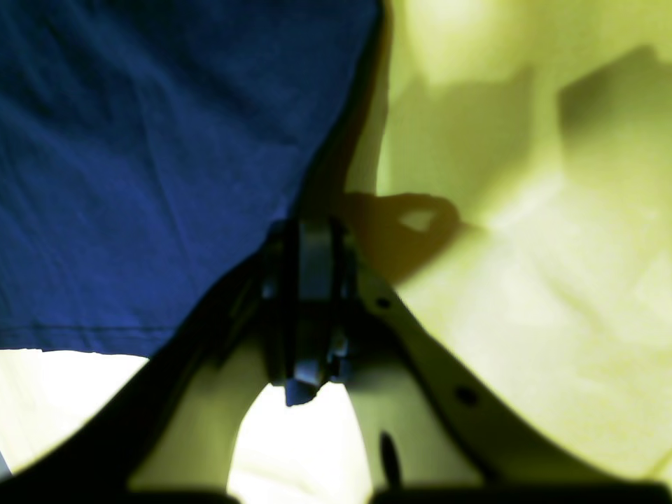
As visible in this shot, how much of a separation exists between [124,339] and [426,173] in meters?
0.239

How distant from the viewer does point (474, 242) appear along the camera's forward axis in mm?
137

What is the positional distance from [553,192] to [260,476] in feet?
0.766

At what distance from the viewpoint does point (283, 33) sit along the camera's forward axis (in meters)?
0.133

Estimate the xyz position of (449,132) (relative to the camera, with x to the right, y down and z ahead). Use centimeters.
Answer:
(3.7, -3.9, 12.9)

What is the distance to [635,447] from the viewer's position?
0.138m

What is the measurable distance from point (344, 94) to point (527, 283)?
89 millimetres

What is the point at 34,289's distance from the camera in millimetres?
297

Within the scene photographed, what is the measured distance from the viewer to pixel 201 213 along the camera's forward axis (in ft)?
0.580

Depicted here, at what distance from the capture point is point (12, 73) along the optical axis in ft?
0.670

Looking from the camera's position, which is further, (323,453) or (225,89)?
(323,453)

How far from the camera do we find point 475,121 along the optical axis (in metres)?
0.125

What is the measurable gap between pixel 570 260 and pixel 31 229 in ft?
1.086

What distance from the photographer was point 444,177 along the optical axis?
13.4 centimetres

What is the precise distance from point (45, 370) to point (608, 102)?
45.8 centimetres

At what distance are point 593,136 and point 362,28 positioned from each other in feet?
0.256

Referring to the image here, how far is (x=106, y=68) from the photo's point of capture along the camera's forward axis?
0.175 meters

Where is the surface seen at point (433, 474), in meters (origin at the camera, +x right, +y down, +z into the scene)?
(0.016, 0.036, 0.063)

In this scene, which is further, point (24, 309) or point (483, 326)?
point (24, 309)

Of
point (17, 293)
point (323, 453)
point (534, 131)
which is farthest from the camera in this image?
point (17, 293)

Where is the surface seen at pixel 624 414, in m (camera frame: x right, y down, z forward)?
(0.097, 0.055, 0.136)

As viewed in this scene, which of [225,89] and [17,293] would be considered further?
[17,293]

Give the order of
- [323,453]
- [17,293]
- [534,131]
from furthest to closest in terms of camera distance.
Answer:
[17,293] > [323,453] > [534,131]
